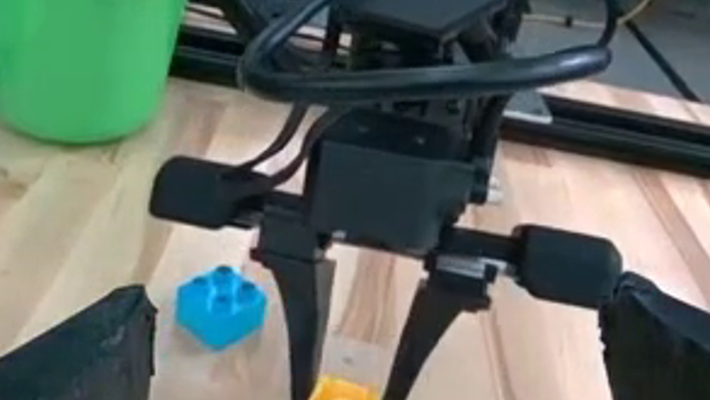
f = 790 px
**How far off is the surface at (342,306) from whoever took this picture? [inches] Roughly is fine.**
17

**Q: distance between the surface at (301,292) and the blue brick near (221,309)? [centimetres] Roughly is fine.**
7

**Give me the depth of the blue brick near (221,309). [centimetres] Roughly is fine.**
37

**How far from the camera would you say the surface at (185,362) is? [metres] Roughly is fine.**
0.36

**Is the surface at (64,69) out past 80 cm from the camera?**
No.

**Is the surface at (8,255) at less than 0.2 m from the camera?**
No.

